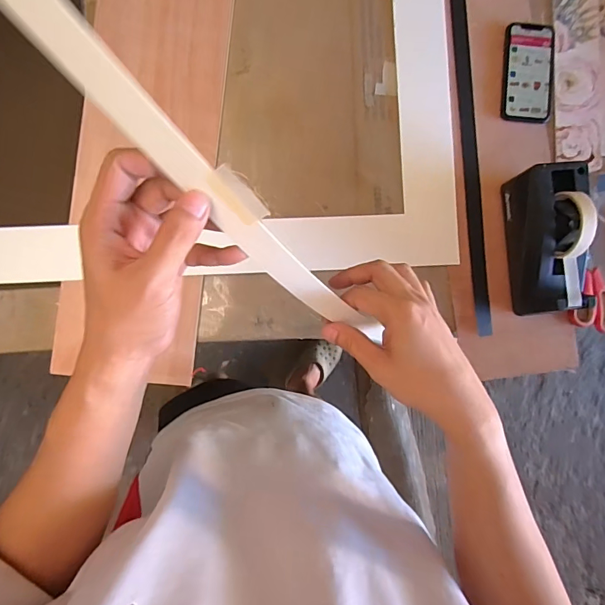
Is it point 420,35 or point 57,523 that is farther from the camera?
point 420,35

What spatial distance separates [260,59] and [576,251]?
1.716 feet

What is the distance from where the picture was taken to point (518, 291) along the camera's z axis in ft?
2.003

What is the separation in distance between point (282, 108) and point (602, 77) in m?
0.504

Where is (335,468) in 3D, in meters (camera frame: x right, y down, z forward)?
(0.033, 0.167, 0.421)

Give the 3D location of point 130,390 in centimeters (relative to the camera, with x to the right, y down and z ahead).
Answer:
(-11.8, 6.0, 28.7)

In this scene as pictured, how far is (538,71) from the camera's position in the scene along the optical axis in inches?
25.41

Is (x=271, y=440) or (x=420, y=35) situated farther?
(x=420, y=35)

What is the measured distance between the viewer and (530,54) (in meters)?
0.645

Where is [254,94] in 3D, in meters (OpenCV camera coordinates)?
(-0.073, -0.314, 0.634)

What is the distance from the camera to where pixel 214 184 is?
0.809 ft

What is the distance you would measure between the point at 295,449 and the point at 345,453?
6.5 cm

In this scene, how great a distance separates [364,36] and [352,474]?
622 mm

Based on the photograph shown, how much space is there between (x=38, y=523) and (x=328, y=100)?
62.1 centimetres

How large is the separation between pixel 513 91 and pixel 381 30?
22.3cm

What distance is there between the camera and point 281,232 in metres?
0.637

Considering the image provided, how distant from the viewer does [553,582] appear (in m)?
0.321

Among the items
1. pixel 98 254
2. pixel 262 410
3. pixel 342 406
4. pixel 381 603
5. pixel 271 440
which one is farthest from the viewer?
pixel 342 406

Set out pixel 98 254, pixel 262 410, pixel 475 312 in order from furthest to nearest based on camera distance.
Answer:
pixel 475 312, pixel 262 410, pixel 98 254

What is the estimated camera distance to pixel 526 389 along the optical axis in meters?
1.417

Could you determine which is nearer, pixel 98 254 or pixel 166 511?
pixel 98 254

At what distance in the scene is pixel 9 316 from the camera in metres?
0.598

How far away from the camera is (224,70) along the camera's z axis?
62.9cm
